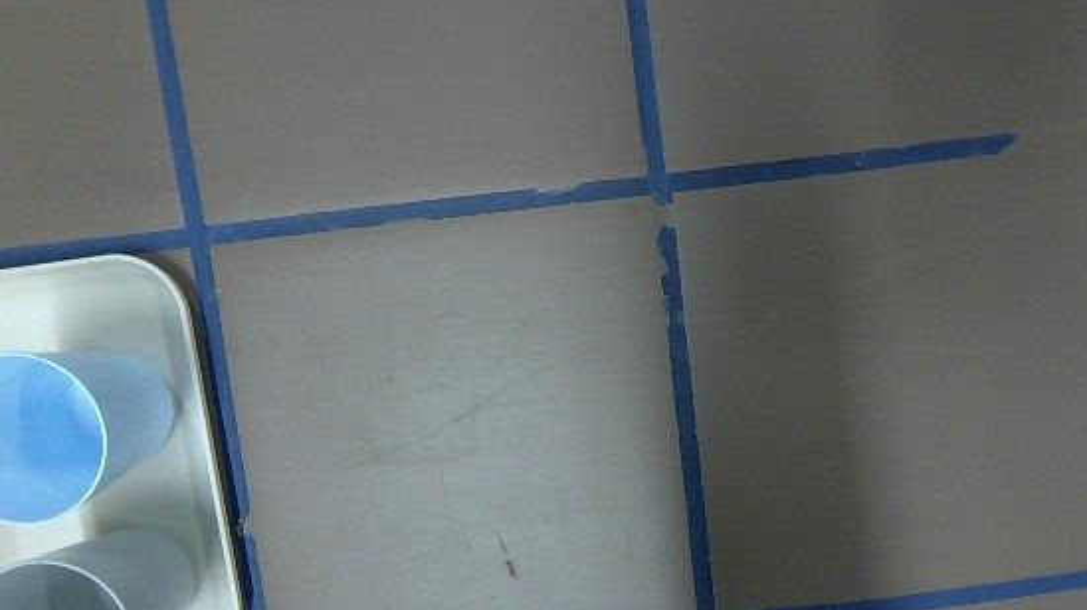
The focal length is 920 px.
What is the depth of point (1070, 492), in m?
0.49
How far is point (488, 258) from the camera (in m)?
0.48
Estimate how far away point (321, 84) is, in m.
0.47
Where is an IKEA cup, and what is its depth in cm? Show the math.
Pixel: (50, 406)
Edge pixels: (88, 353), (88, 498)
Span in pixels = 498 - 353 = 145 px
True span: about 6.9 cm
Distance = focal length * true span / span in pixels = 920 * 6.9 / 145 = 43.8 cm
